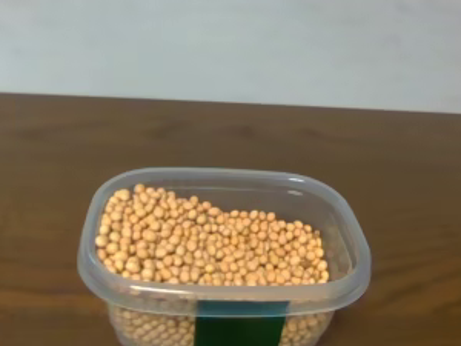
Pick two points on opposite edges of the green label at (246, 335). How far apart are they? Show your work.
Physical size: about 4.6 cm
Edge pixels: (196, 331), (280, 338)
Apparent size = sqrt((280 - 196)^2 + (338 - 331)^2) = 84 px
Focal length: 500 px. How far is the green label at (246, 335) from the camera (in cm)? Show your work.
Depth = focal length * physical size / apparent size = 500 * 4.6 / 84 = 27.4 cm
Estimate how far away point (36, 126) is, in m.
0.52
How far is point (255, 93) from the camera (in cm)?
62.0
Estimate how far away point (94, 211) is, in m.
0.28
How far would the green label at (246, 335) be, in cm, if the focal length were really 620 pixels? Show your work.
Depth = focal length * physical size / apparent size = 620 * 4.6 / 84 = 34.0 cm
